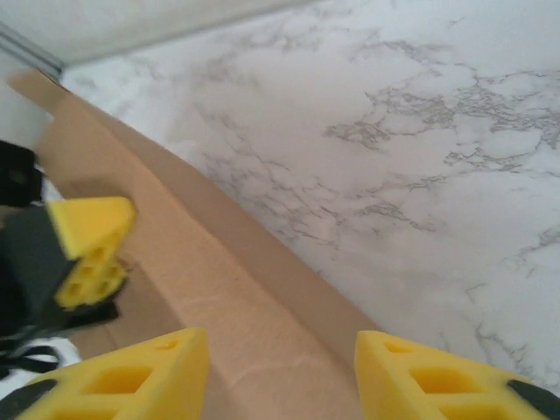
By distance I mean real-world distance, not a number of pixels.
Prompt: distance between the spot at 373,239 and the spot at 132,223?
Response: approximately 194 mm

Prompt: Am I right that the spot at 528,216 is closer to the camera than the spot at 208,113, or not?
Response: yes

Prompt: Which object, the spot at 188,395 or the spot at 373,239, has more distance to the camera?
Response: the spot at 373,239

